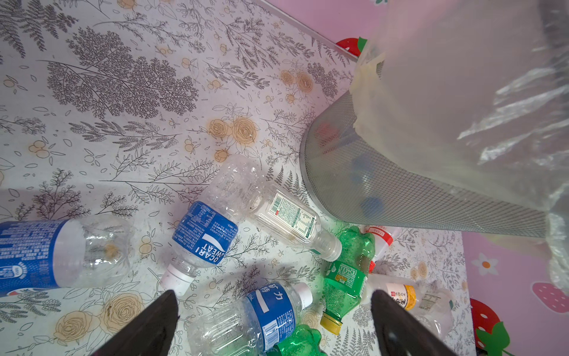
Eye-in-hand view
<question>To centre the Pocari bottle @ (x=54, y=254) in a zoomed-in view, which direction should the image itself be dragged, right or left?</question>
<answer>right</answer>
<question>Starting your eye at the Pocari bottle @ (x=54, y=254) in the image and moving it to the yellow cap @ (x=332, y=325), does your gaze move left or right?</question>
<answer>right</answer>
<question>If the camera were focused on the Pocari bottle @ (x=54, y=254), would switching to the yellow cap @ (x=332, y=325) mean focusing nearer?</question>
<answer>no</answer>
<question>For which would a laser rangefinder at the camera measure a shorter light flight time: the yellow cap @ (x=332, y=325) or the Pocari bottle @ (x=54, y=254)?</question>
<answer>the Pocari bottle</answer>
